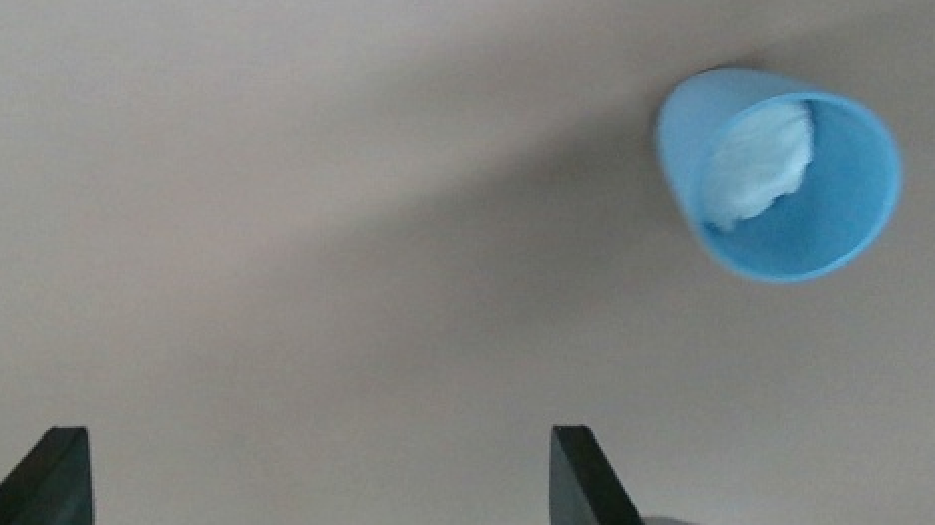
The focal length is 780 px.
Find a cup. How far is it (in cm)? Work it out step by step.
Pixel: (815, 230)
Edge pixels: (744, 273), (799, 82)
Span in the image = √((799 − 744)² + (273 − 82)²) = 199 px
Physical span ≈ 7.9 cm
Distance from the camera = focal length × physical span ÷ span in the image = 780 × 7.9 ÷ 199 = 31.0 cm
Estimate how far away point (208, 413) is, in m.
0.478
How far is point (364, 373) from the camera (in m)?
0.458
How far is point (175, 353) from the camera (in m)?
0.467
